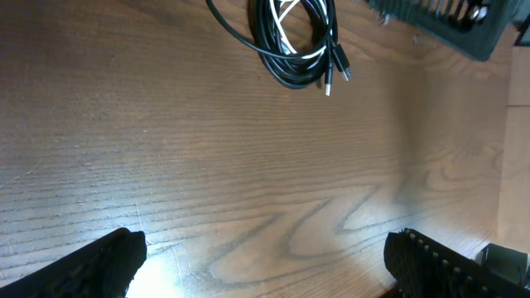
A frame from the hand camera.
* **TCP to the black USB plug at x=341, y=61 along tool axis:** 24.1 centimeters
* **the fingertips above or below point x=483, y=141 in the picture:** below
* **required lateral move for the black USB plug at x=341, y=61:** right
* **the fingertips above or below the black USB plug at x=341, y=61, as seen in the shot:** below
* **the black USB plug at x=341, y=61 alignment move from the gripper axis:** 8.4 centimeters right and 2.8 centimeters up
